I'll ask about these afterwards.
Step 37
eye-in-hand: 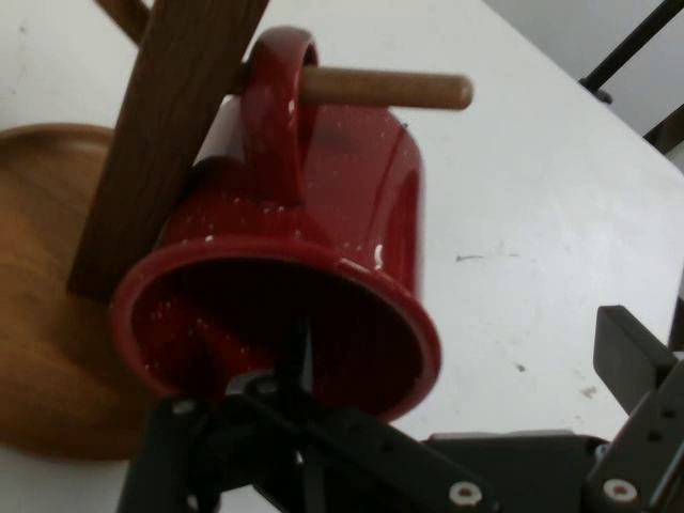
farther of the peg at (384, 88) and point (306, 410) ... The peg at (384, 88)
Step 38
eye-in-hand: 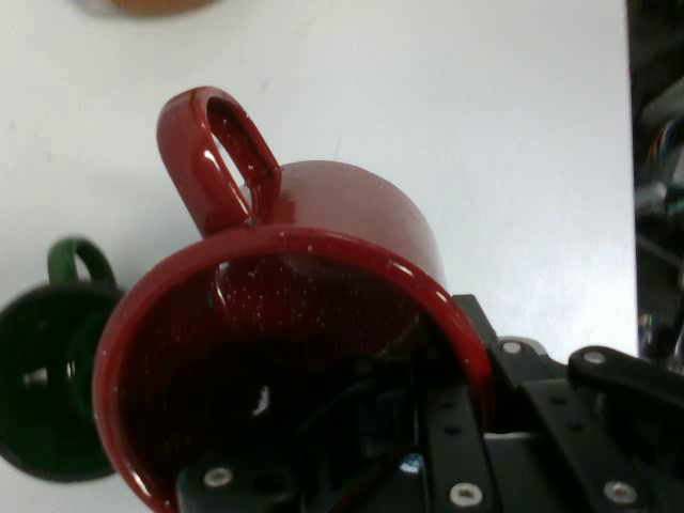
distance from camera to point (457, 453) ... 10.5 cm
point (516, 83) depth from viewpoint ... 37.1 cm
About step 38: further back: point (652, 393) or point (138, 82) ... Point (138, 82)
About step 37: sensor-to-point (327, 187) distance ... 18.2 cm
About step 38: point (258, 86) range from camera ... 36.3 cm
